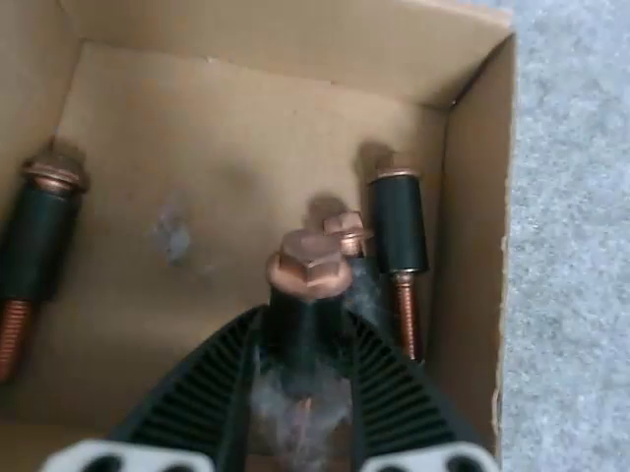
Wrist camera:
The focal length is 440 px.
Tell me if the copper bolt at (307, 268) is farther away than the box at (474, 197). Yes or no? no
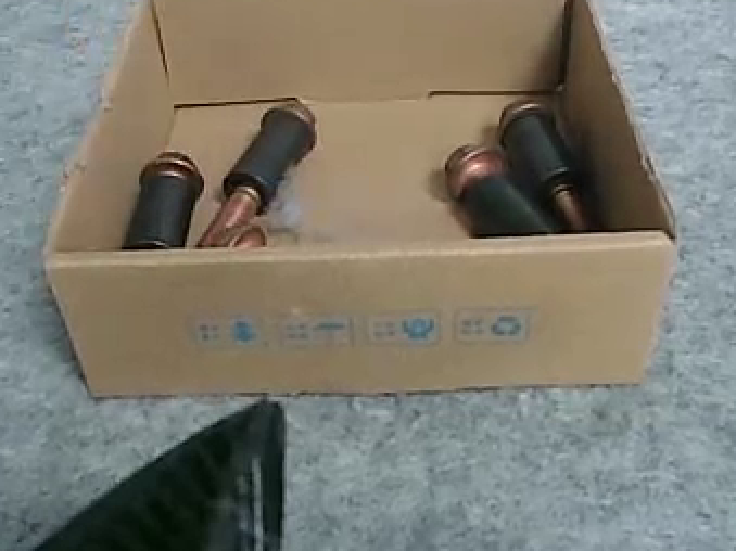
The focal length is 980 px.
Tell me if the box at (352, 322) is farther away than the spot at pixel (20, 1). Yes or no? no
